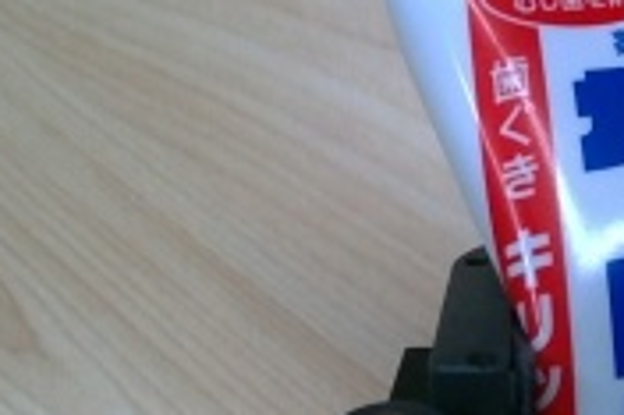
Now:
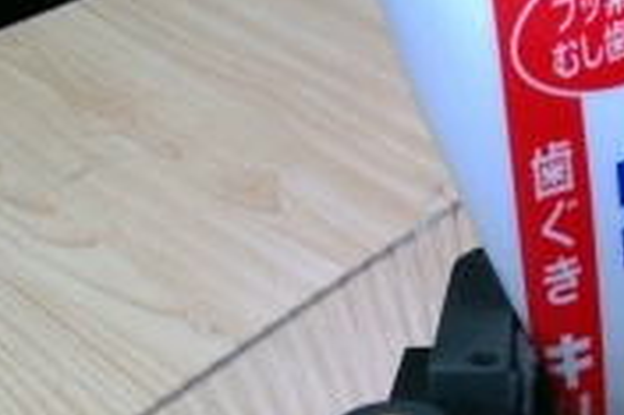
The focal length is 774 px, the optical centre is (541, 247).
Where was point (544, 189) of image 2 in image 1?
moved
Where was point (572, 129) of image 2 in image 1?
moved
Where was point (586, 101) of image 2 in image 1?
moved
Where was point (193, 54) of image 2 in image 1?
out of view
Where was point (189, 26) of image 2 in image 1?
out of view
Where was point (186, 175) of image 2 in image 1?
out of view
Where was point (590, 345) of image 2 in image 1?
moved
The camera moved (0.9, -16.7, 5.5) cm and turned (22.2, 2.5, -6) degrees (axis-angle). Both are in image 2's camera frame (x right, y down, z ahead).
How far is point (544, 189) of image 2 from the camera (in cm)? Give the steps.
In image 1: it moved, so can't triangulate
Estimated depth ≈ 7.4 cm
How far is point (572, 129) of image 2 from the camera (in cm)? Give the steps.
In image 1: it moved, so can't triangulate
Estimated depth ≈ 7.1 cm
